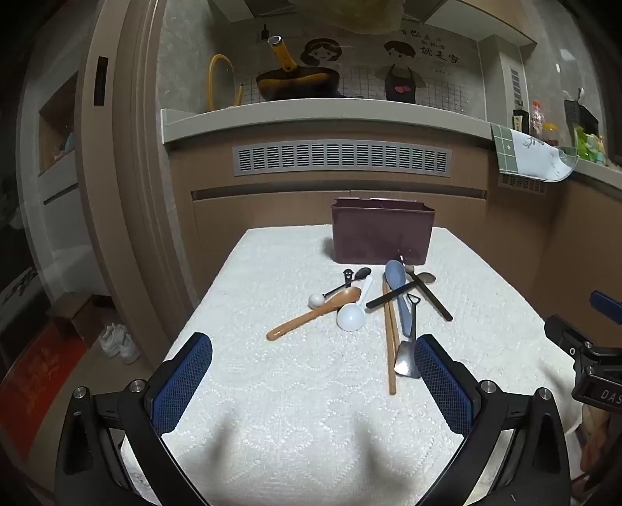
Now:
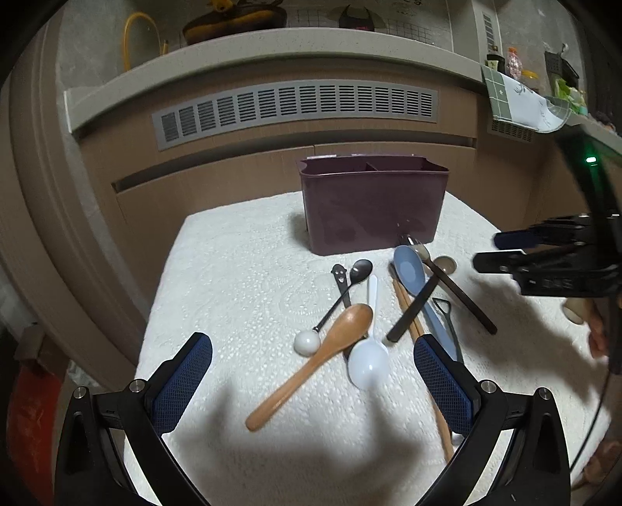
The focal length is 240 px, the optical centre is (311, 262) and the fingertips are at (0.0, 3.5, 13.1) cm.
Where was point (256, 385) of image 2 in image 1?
[279, 319]
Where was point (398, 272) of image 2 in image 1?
[387, 276]
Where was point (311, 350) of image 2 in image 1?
[317, 304]
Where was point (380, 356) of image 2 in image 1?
[359, 314]
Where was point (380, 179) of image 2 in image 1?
[384, 214]
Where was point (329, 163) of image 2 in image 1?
[353, 202]
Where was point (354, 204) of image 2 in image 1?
[364, 229]
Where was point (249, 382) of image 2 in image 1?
[275, 318]
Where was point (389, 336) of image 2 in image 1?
[367, 304]
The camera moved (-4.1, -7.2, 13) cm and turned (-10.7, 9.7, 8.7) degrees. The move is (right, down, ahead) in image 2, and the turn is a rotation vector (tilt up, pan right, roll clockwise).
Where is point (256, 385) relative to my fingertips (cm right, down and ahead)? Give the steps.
Same point in image 1: (279, 319)
Lens distortion: too large to triangulate
Depth ≈ 17.1 cm
Right of the camera ≈ -4.4 cm
Down from the camera ≈ 9.8 cm
Offset = (right, down, depth) - fingertips = (-4.4, 9.8, 17.1) - (0.0, 3.5, 13.1) = (-4.4, 6.3, 4.0) cm
Would the fingertips close on that exact spot? no
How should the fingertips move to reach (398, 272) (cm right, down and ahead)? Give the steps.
Same point in image 1: (387, 276)
Lens distortion: small
Without the rotation = (387, 276) rotated by (10.7, -9.7, -8.7) degrees = (343, 223)
Shift in x = 343 - 398 = -55 px
Pixels from centre = 343 - 311 = 32 px
Depth = (focal length * move right - pixels from centre * move ahead) / shift = (240 * (-4.1) - 32 * 13) / (-55) = (-984 - 416) / (-55) = -1400 / (-55) = 25.5 cm
Right of the camera ≈ 9.7 cm
Down from the camera ≈ 1.1 cm
Offset = (right, down, depth) - fingertips = (9.7, 1.1, 25.5) - (0.0, 3.5, 13.1) = (9.7, -2.4, 12.4) cm
Would the fingertips close on that exact spot? no
